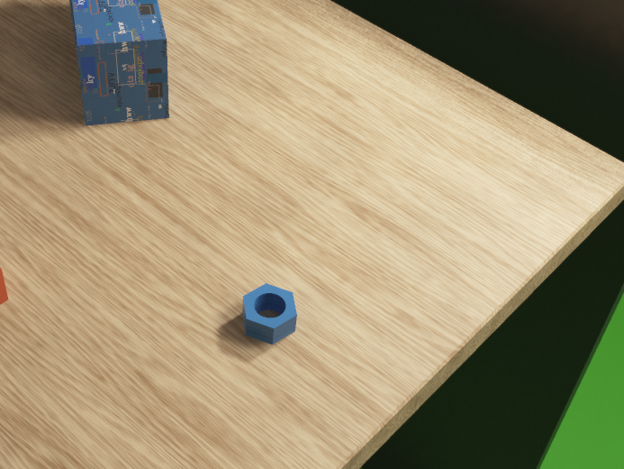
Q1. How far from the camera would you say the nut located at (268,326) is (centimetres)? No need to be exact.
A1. ~61 cm

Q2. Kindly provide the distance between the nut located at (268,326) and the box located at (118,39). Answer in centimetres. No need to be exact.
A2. ~25 cm

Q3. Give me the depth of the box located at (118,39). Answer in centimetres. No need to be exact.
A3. ~70 cm

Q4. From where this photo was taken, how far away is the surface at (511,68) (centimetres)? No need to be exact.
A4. ~90 cm

